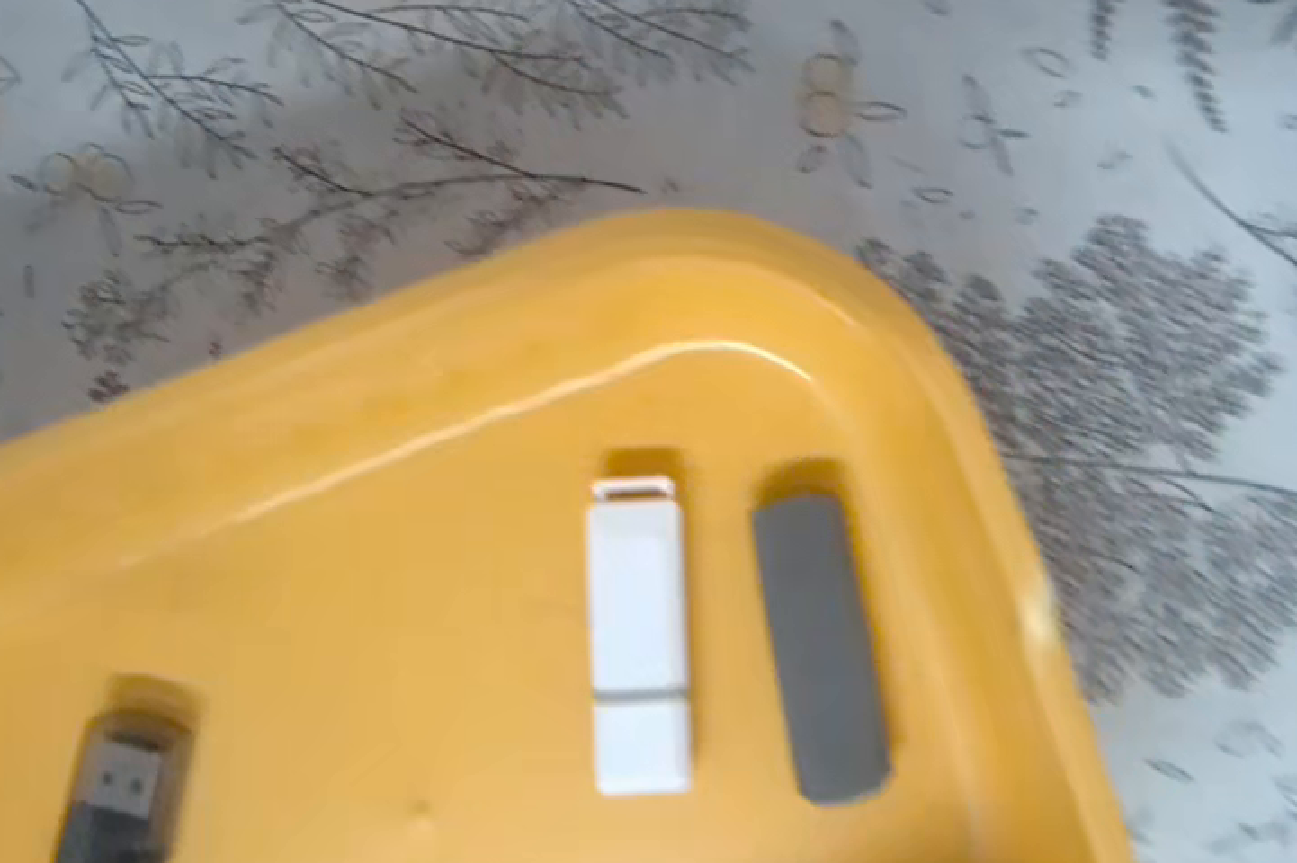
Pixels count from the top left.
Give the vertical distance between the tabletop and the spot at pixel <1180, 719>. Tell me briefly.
Its height is 0.0 cm.

